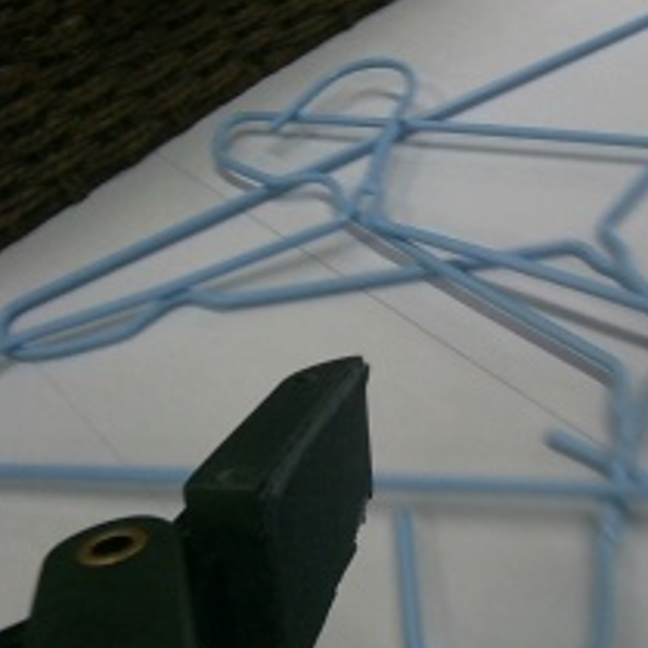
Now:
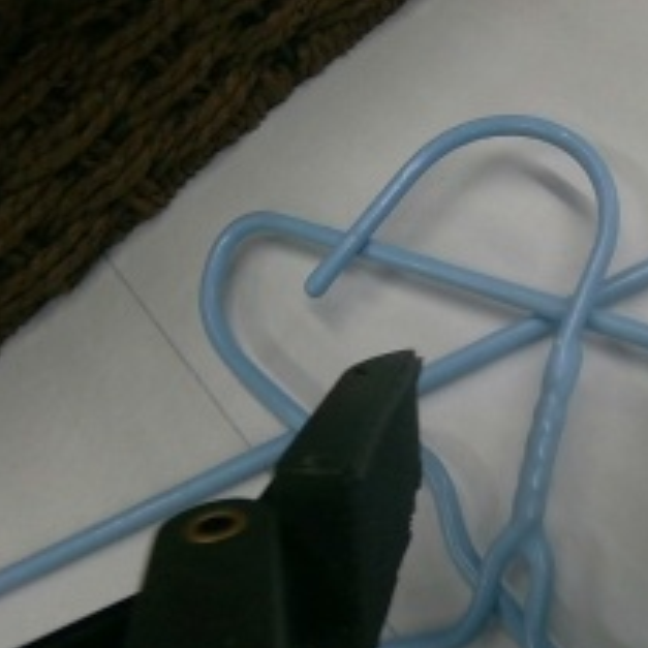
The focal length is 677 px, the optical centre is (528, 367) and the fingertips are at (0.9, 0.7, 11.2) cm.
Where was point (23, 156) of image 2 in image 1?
[127, 79]
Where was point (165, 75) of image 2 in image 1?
[201, 53]
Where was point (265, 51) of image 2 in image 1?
[249, 52]
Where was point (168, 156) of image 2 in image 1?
[196, 96]
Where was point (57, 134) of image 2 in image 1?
[145, 71]
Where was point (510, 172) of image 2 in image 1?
[375, 95]
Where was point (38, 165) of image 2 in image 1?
[134, 85]
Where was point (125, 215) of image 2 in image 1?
[170, 125]
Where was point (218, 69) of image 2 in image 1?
[225, 56]
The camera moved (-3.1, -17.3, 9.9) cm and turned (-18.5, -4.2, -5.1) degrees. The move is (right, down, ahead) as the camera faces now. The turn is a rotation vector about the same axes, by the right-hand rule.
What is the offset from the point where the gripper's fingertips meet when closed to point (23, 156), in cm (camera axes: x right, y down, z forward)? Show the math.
In image 1: (127, 79)
Lens distortion: small
Without the rotation = (127, 79) rotated by (18.5, 4.2, 5.1) degrees = (151, -254)
Parallax in y = -254 - 156 = -410 px
Pixels from centre = -254 - 367 = -621 px
Depth = (focal length * move down - pixels from centre * move ahead) / parallax = (677 * (-17.3) - (-621) * 9.9) / (-410) = (-11712.1 - (-6147.9)) / (-410) = -5564.2 / (-410) = 13.6 cm
Right of the camera: about -10.3 cm
Down from the camera: about -4.3 cm
Offset = (right, down, depth) - fingertips = (-10.3, -4.3, 13.6) - (0.9, 0.7, 11.2) = (-11.2, -5.0, 2.4) cm
Would closing now pinch that exact spot? no
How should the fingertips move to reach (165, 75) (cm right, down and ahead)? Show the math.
In image 1: (201, 53)
Lens distortion: small
Without the rotation = (201, 53) rotated by (18.5, 4.2, 5.1) degrees = (234, -289)
Parallax in y = -289 - 75 = -364 px
Pixels from centre = -289 - 367 = -656 px
Depth = (focal length * move down - pixels from centre * move ahead) / parallax = (677 * (-17.3) - (-656) * 9.9) / (-364) = (-11712.1 - (-6494.4)) / (-364) = -5217.7 / (-364) = 14.3 cm
Right of the camera = (x - centre x) * depth / focal length = (165 - 528) * 14.3 / 677 = -7.7 cm
Down from the camera = (y - centre y) * depth / focal length = (75 - 367) * 14.3 / 677 = -6.2 cm
Offset = (right, down, depth) - fingertips = (-7.7, -6.2, 14.3) - (0.9, 0.7, 11.2) = (-8.6, -6.9, 3.1) cm
Would closing now pinch that exact spot? no
